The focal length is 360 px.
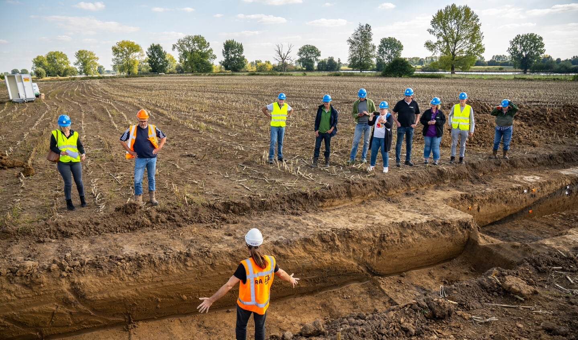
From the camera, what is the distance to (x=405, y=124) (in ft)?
31.3

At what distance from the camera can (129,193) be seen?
7891 millimetres

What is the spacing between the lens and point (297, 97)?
25156mm

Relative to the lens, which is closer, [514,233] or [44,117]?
[514,233]

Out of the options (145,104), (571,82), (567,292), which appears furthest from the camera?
(571,82)

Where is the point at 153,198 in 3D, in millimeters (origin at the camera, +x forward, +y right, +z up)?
(7316, -2746, -585)

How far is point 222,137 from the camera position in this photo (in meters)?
13.0

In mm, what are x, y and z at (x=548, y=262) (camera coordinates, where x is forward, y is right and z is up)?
(6176, 4437, -1577)

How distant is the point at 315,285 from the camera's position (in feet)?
22.2

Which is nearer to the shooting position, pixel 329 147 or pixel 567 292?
pixel 567 292

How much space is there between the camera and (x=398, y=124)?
9.58 meters

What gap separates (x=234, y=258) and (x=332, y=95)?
20.8 m

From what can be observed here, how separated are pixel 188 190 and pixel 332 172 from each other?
364 centimetres

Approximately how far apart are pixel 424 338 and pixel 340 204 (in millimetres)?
4049

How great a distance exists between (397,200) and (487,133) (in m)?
6.72

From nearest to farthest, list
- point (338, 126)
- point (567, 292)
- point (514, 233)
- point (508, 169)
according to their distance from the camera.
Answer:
point (567, 292) → point (514, 233) → point (508, 169) → point (338, 126)

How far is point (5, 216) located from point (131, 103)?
17.1m

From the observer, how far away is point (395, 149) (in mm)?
11695

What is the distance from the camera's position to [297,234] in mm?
6777

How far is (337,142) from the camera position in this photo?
1227 centimetres

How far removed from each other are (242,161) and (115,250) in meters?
4.84

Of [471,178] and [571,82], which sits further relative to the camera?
[571,82]

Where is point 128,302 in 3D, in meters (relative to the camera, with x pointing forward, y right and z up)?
(5.76, -2.56, -2.12)
